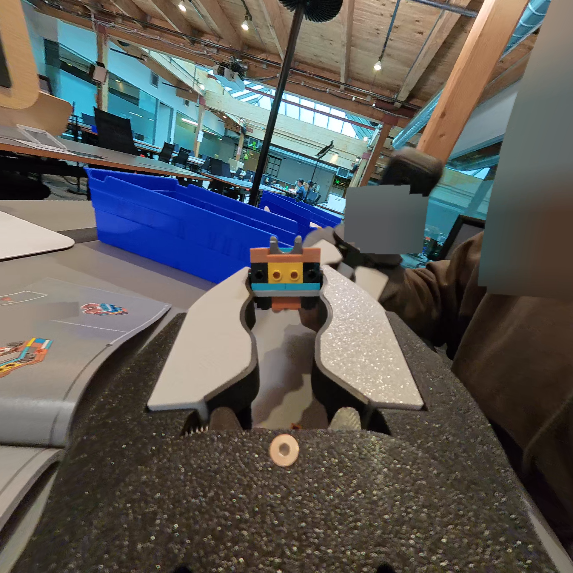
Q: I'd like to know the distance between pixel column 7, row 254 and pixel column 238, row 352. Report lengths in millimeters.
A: Around 354 millimeters.
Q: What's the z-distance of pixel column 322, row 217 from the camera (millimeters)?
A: It's roughly 1034 millimeters from the lens.
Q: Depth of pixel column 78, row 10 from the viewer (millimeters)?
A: Somewhere near 4971 millimeters.
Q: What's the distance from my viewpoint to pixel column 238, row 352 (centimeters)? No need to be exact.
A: 8 centimeters from the camera.
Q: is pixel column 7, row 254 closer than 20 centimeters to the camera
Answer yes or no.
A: No.
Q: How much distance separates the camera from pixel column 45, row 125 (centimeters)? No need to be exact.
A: Roughly 143 centimeters.
